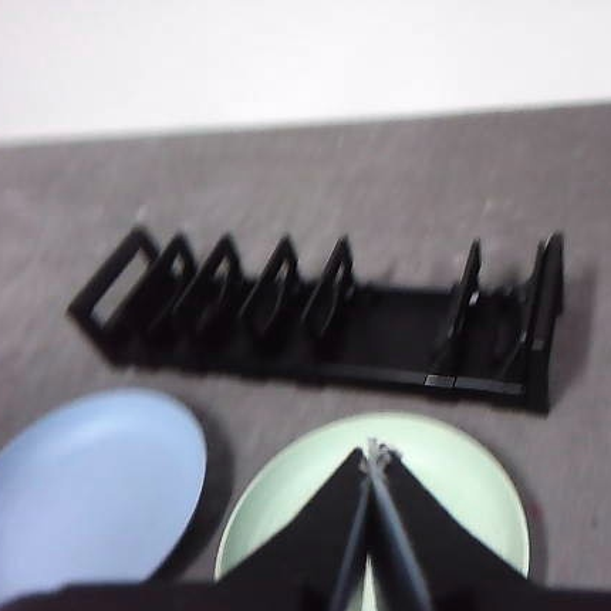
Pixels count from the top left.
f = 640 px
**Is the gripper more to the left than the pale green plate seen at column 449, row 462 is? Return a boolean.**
true

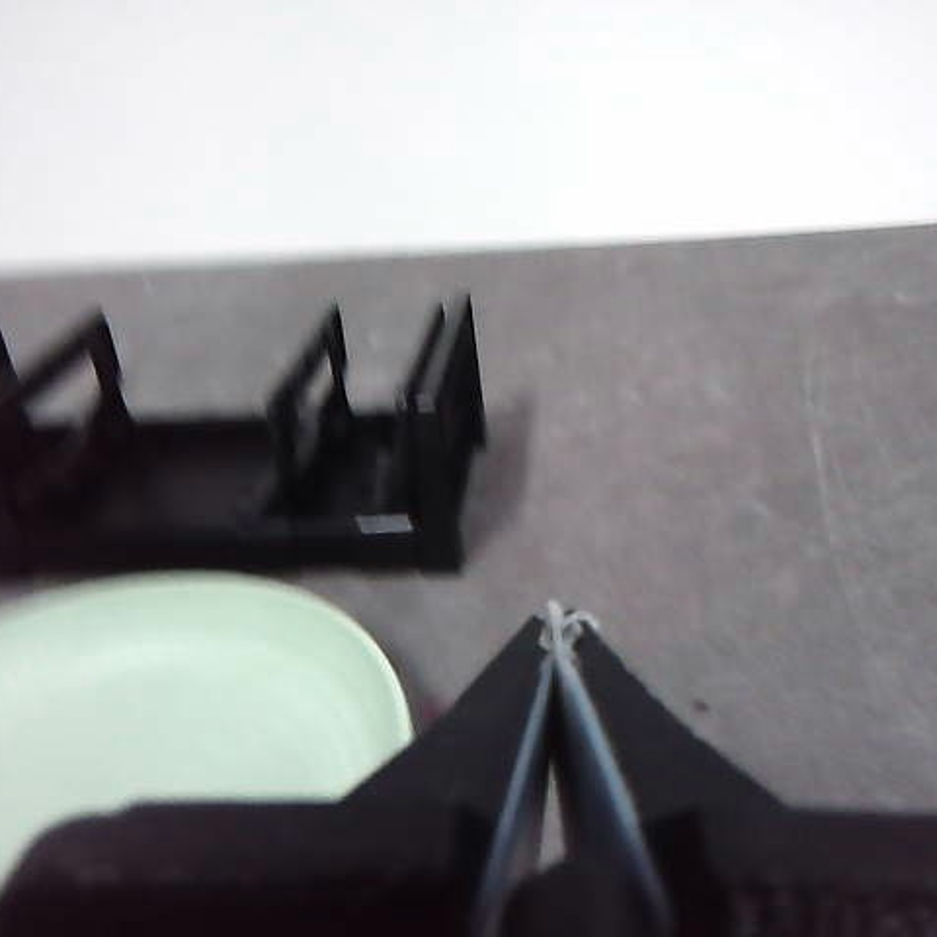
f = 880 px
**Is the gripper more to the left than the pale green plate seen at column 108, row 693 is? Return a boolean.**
false

